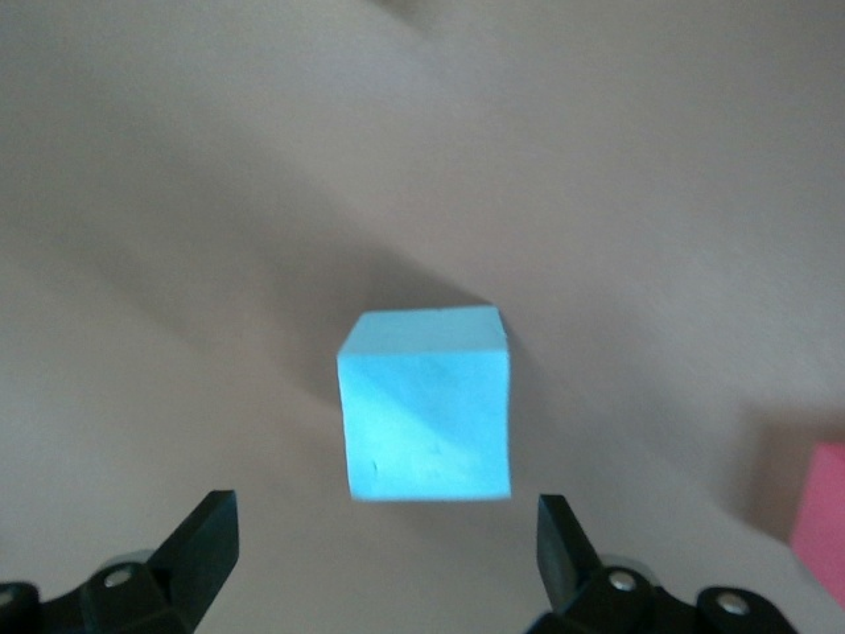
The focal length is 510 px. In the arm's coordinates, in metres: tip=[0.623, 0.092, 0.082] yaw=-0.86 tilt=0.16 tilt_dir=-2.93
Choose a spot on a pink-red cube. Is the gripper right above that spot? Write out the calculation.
Pink-red cube: pixel (821, 532)
Where the gripper would land: (401, 460)
Offset right in the picture ≈ 0.189 m
Offset up in the picture ≈ -0.059 m
Picture right, in the arm's axes = (cos(yaw), sin(yaw)) = (cos(-0.86), sin(-0.86)) = (0.652, -0.758)
Picture up, in the arm's axes = (-sin(yaw), cos(yaw)) = (0.758, 0.652)
Move = offset right · picture right + offset up · picture up = 0.189 · (0.652, -0.758) + (-0.059) · (0.758, 0.652) = (0.079, -0.182) m
Target = tip + move = (0.623, 0.092) + (0.079, -0.182) = (0.702, -0.090) m
Length of the move = √(0.079² + (-0.182)²) = 0.198 m
Lined up (within 0.02 m)? 0.198 ≥ 0.02, so no
